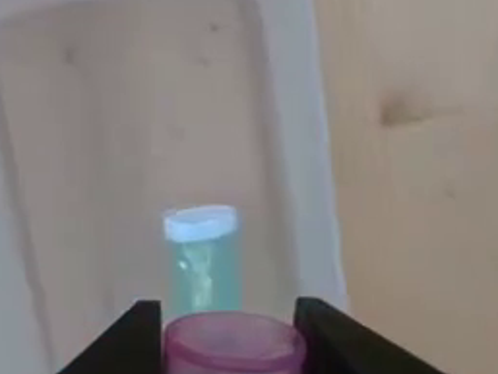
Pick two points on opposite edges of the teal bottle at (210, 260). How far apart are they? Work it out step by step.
True size ≈ 2.7 cm
Edges: (172, 261), (241, 260)
Size in pixels = √((241 - 172)² + (261 - 260)²) = 69 px
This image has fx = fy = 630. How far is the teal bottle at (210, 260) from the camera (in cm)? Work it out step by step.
Depth = focal length · true size / size in pixels = 630 · 2.7 / 69 = 24.7 cm
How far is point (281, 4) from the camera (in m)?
0.226
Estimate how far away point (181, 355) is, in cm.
10.9
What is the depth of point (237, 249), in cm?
24.5
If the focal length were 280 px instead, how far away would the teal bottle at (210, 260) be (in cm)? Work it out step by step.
Depth = focal length · true size / size in pixels = 280 · 2.7 / 69 = 11.0 cm
